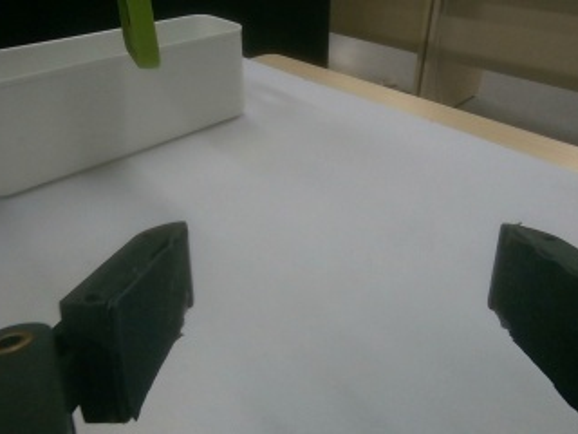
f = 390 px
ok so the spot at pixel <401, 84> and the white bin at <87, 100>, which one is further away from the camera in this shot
the spot at pixel <401, 84>

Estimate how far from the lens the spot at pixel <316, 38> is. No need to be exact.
around 1310 mm

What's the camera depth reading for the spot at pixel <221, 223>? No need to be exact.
around 311 mm

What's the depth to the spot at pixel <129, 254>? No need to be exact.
around 80 mm

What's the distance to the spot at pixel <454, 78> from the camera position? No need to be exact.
around 1986 mm

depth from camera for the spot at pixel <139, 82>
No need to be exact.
around 365 mm

